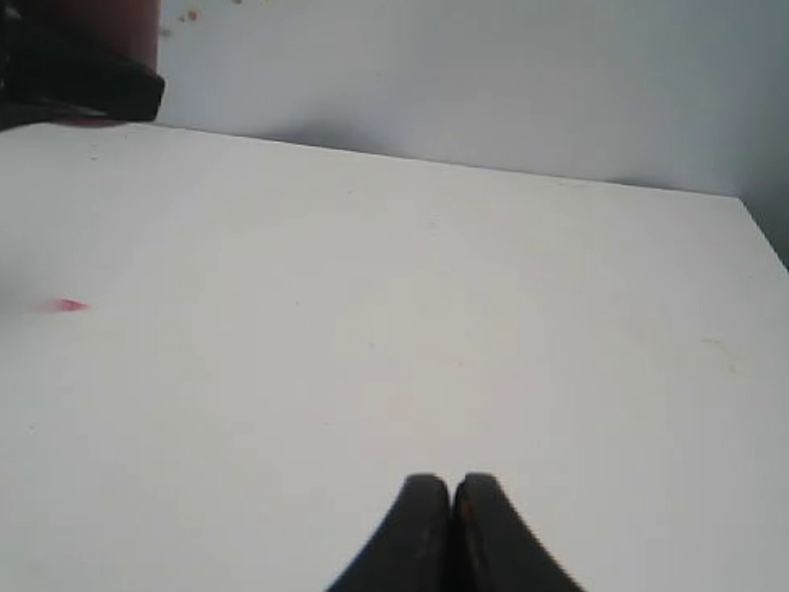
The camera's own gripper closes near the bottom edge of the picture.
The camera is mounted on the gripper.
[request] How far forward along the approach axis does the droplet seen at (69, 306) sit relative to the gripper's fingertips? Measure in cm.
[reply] 34.3
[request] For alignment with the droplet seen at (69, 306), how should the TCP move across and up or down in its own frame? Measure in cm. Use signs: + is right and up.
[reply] (-20.9, -6.4)
